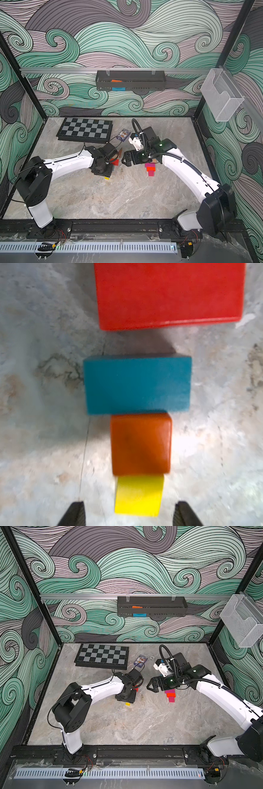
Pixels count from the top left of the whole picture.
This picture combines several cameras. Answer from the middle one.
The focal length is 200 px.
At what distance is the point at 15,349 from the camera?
10.9cm

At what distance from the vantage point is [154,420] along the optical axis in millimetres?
95

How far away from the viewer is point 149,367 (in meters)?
0.092

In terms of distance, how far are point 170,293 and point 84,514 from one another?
0.331ft

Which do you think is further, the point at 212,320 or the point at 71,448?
the point at 71,448

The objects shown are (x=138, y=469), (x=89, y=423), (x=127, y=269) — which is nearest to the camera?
(x=127, y=269)

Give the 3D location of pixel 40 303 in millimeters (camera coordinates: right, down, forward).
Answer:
(-48, -44, 104)

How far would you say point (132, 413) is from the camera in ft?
0.318

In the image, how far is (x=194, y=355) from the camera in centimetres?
11.5

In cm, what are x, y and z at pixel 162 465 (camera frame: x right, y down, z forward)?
(1.5, 3.3, 10.0)

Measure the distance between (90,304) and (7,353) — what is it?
52 mm

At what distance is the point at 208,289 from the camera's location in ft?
0.263

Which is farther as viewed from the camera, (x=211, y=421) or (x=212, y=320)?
(x=211, y=421)

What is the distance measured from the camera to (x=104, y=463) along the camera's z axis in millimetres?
129

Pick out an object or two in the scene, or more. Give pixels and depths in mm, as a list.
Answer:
- orange cube (141, 443): 97 mm
- teal cuboid (138, 383): 94 mm
- red cuboid (169, 280): 79 mm
- yellow cube (139, 495): 106 mm

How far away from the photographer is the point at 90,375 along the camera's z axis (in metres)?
0.091

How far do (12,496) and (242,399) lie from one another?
159 millimetres

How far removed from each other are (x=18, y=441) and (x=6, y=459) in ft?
0.049
